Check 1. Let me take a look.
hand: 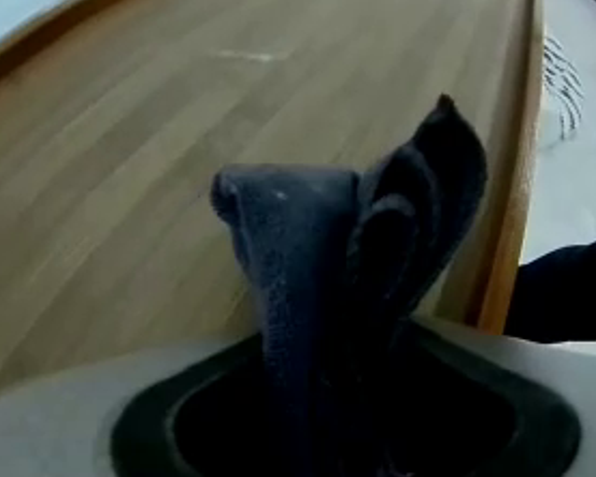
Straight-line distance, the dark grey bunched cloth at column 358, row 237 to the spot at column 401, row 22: 211 mm.
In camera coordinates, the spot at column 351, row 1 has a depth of 207 mm.
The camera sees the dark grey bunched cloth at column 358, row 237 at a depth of 88 mm.
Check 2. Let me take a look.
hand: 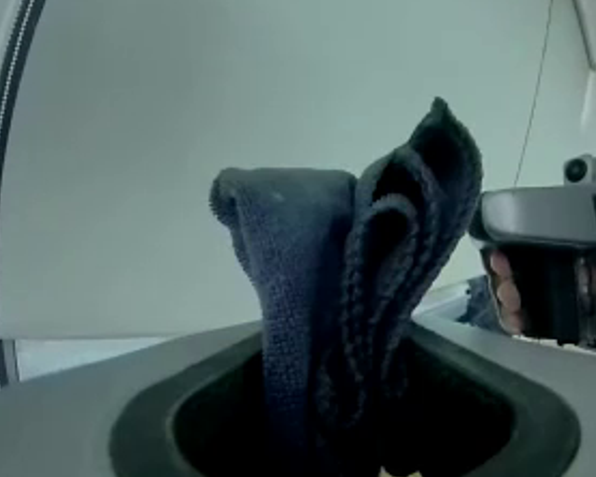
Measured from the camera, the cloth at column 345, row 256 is 90 mm away.
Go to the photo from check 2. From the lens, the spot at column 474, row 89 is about 880 mm away.
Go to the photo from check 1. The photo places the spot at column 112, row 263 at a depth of 132 mm.
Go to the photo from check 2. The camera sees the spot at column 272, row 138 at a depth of 544 mm.
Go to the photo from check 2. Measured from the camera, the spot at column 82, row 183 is 406 mm away.
